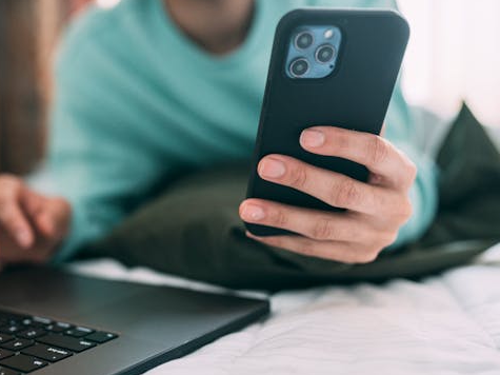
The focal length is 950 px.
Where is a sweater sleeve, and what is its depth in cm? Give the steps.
Pixel: (92, 150)
Endpoints: (77, 30), (100, 236)
Apparent span = sqrt((100 - 77)^2 + (236 - 30)^2) = 207 px
True span: about 24.1 cm
Distance = focal length * true span / apparent span = 950 * 24.1 / 207 = 110.6 cm
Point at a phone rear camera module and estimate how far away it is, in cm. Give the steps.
Pixel: (313, 52)
Endpoints: (286, 76), (338, 27)
Apparent span = sqrt((338 - 286)^2 + (76 - 27)^2) = 71 px
True span: about 4.6 cm
Distance = focal length * true span / apparent span = 950 * 4.6 / 71 = 61.5 cm
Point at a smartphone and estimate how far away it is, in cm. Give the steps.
Pixel: (325, 91)
Endpoints: (252, 232), (367, 11)
Apparent span = sqrt((367 - 252)^2 + (232 - 11)^2) = 249 px
True span: about 16.6 cm
Distance = focal length * true span / apparent span = 950 * 16.6 / 249 = 63.3 cm
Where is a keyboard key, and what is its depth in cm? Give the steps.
Pixel: (66, 342)
Endpoints: (37, 338), (95, 346)
Apparent span = sqrt((95 - 37)^2 + (346 - 338)^2) = 59 px
True span: about 3.9 cm
Distance = focal length * true span / apparent span = 950 * 3.9 / 59 = 62.8 cm
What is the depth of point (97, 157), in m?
1.104
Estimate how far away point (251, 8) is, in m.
1.032
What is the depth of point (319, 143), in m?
0.639
